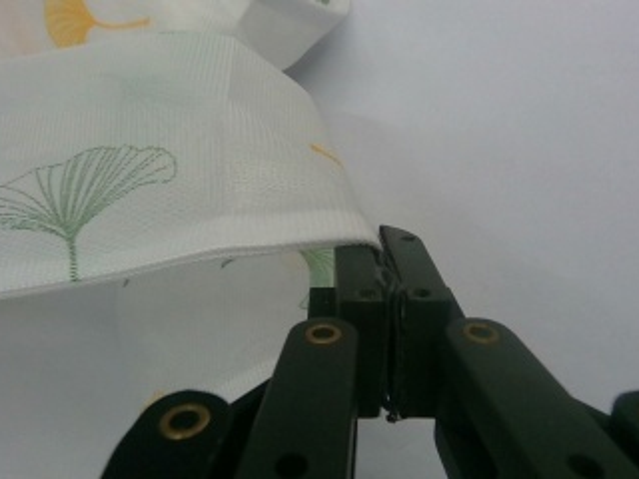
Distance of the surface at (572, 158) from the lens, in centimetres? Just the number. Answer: 18.1
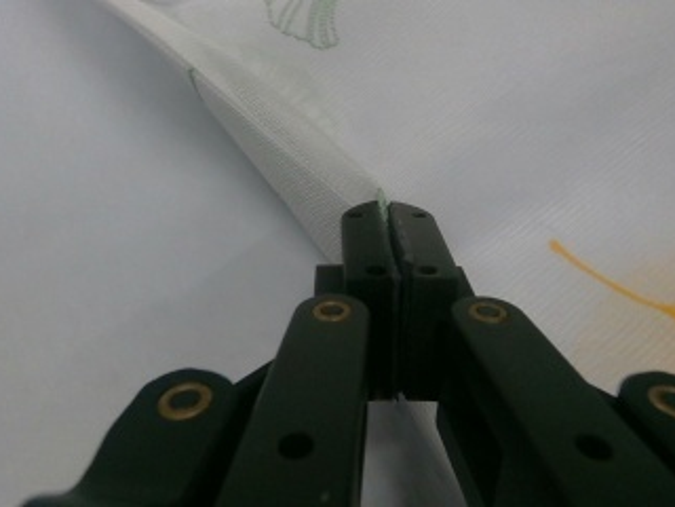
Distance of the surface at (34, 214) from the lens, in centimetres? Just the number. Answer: 12.0
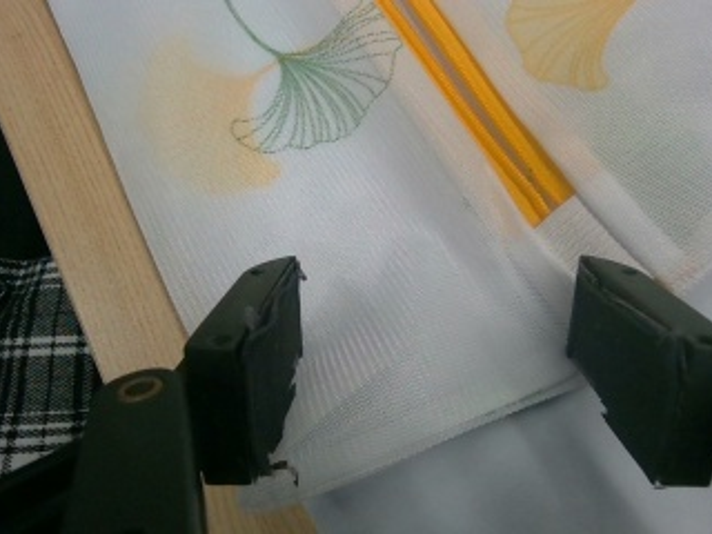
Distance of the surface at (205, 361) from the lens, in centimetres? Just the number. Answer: 6.7
